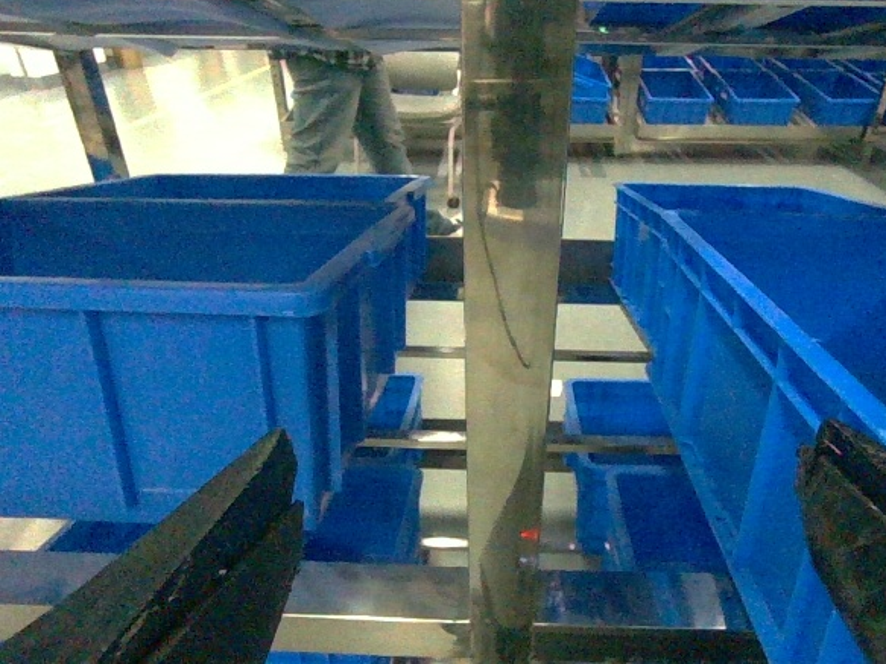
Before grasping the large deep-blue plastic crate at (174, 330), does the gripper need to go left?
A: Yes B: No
A
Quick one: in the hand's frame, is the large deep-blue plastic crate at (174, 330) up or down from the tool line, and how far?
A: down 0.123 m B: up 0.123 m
A
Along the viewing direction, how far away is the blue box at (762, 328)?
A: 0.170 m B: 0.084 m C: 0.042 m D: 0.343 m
D
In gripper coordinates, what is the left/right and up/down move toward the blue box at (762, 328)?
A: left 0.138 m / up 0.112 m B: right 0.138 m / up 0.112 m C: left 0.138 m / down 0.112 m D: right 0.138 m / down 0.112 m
D
